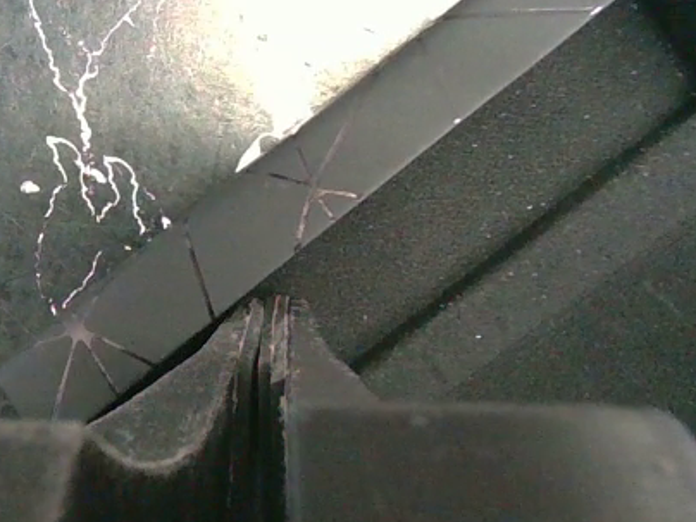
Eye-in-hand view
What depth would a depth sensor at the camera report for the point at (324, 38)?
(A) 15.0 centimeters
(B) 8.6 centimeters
A
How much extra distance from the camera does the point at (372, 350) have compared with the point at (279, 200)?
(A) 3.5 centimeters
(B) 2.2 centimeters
A
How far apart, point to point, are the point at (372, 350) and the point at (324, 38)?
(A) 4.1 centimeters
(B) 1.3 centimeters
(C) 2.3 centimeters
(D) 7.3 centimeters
D
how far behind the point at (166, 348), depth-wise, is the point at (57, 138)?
2.2 centimeters
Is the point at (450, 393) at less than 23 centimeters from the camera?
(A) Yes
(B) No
A
